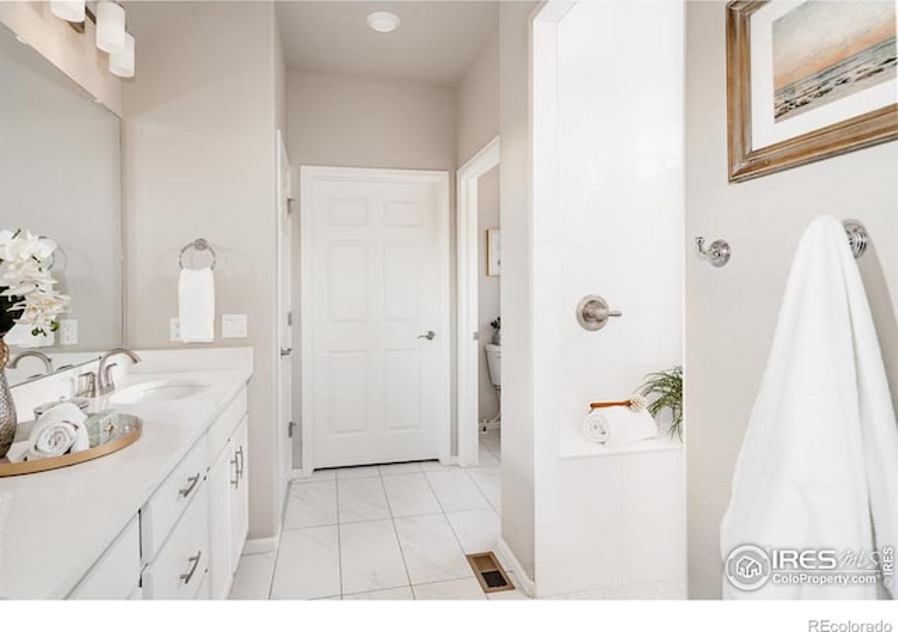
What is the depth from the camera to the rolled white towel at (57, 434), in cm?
101.9
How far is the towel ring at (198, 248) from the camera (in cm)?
217.4
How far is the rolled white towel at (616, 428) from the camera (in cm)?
194.5
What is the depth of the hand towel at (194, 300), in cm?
208.6
